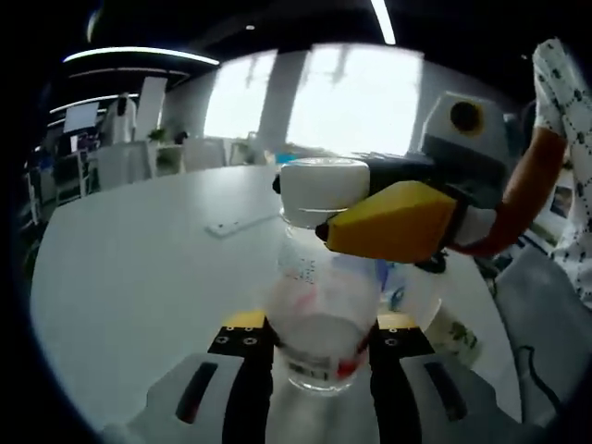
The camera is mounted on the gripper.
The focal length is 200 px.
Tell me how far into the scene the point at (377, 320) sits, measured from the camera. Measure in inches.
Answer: It's 3.6 inches away.
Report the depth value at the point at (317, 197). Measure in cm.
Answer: 6.6 centimetres, roughly.
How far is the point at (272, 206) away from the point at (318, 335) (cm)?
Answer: Approximately 48.4 centimetres.
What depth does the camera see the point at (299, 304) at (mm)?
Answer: It's roughly 80 millimetres from the lens.
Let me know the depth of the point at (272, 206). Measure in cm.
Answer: I'd say 53.3 centimetres.
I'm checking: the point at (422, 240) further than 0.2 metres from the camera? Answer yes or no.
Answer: no
